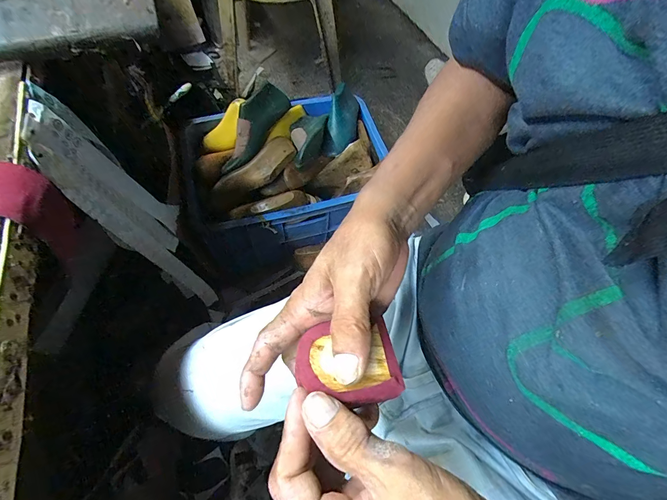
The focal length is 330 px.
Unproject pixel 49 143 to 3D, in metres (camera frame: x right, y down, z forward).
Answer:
(-0.242, -0.091, 0.283)

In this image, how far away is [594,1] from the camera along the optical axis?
0.602ft

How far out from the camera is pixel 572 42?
0.637ft

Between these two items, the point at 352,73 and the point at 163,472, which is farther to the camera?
the point at 352,73

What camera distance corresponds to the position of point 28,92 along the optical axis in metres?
0.280

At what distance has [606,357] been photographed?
0.639 ft

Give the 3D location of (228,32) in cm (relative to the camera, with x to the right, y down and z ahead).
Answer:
(-35.6, -74.0, 113.1)

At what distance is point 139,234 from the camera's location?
41.8 cm

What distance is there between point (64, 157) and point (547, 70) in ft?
1.275

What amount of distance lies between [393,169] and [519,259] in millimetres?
119

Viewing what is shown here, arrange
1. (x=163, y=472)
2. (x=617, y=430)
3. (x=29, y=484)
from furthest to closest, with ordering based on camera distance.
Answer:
(x=163, y=472) → (x=29, y=484) → (x=617, y=430)

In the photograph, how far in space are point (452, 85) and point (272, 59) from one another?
4.623ft

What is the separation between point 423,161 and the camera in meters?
0.282

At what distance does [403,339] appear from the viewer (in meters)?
0.361

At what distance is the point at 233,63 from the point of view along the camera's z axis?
125.3 cm

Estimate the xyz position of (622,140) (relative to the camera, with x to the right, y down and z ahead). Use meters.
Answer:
(0.161, -0.061, 0.186)

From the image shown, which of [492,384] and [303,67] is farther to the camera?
[303,67]

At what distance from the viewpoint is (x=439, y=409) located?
0.335 metres

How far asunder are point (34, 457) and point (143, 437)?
0.615 ft

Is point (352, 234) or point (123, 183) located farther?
point (123, 183)

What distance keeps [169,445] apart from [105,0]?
0.851 meters

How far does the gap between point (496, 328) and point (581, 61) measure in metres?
0.180

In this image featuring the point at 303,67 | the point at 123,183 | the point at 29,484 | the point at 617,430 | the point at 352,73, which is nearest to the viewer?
the point at 617,430
